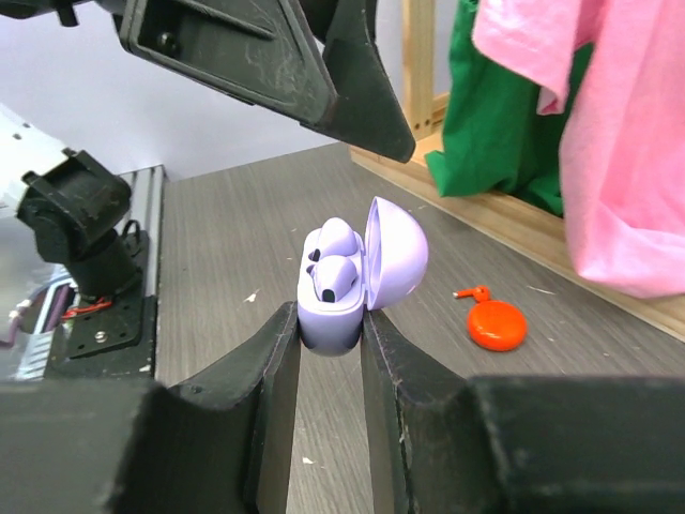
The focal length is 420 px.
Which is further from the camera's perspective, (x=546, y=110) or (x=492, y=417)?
(x=546, y=110)

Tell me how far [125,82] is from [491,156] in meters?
0.541

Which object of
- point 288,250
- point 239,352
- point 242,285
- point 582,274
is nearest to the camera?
point 239,352

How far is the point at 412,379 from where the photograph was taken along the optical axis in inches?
3.14

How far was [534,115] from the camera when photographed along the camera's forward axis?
0.403 metres

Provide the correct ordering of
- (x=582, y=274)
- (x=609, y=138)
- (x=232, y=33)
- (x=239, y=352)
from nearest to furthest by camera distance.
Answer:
(x=239, y=352) → (x=232, y=33) → (x=609, y=138) → (x=582, y=274)

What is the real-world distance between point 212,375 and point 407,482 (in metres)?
0.042

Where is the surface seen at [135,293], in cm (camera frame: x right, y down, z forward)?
(-22.1, 3.5, 45.8)

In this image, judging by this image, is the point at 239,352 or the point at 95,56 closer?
the point at 239,352

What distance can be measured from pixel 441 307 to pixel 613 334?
5.78 inches

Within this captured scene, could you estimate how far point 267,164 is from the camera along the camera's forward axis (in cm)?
68.3

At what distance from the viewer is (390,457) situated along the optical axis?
0.066 metres

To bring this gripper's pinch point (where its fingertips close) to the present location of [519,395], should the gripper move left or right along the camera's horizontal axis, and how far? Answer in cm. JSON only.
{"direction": "right", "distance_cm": 1.7}

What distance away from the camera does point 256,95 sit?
0.489ft

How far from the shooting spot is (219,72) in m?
0.155

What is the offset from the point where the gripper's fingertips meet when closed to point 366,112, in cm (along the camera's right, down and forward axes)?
(1.9, -10.0, 8.3)

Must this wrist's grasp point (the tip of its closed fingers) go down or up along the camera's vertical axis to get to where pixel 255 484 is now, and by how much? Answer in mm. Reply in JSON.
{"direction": "down", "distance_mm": 19}

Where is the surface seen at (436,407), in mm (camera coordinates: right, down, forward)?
(10, 15, 42)

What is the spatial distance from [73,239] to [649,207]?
0.529 meters

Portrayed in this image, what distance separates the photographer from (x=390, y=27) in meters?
0.686

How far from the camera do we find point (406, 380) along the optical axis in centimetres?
7.9

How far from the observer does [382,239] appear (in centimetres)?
12.0

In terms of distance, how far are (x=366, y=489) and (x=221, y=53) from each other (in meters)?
0.276

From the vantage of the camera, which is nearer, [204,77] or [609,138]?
[204,77]

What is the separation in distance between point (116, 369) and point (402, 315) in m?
0.274

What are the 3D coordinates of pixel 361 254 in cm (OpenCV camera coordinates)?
(0.8, -0.2, 13.9)

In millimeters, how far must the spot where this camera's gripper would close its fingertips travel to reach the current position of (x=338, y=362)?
232
